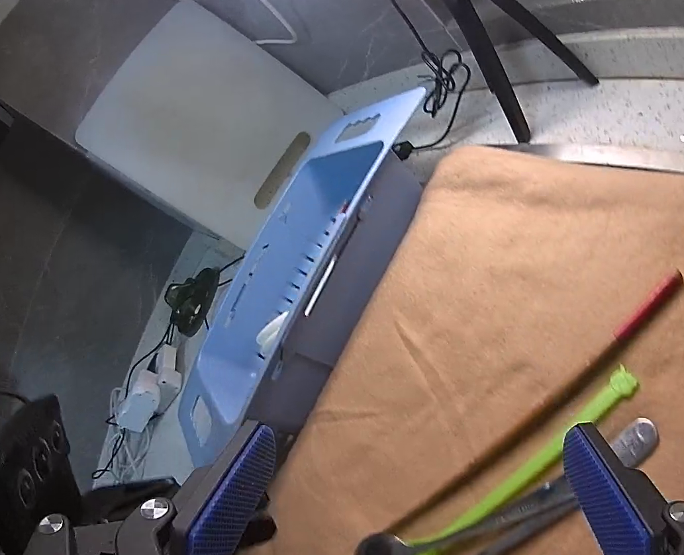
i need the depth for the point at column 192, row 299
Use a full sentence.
From where the picture was taken, the point at column 192, row 299 is about 724 mm away.
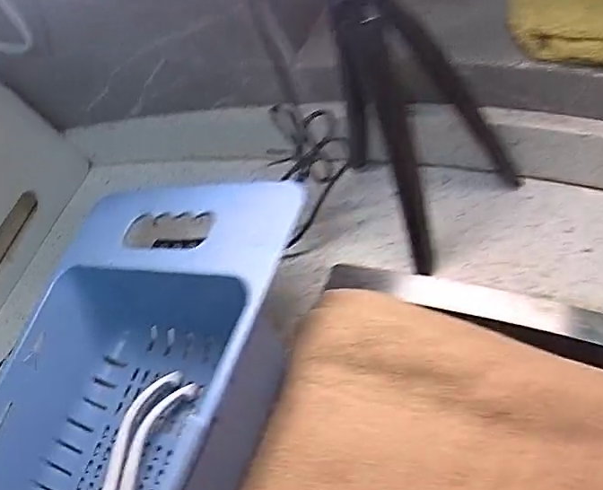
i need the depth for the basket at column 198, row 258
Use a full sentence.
From where the picture was taken, the basket at column 198, row 258 is about 303 mm away.
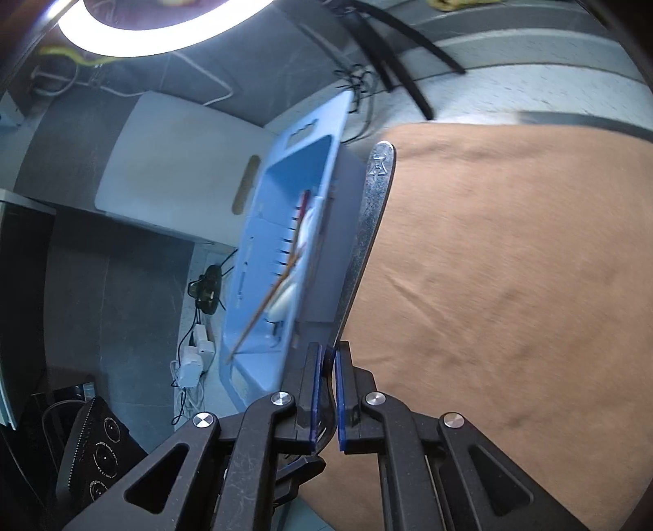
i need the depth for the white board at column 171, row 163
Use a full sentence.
From where the picture was taken, the white board at column 171, row 163 is about 402 mm away.
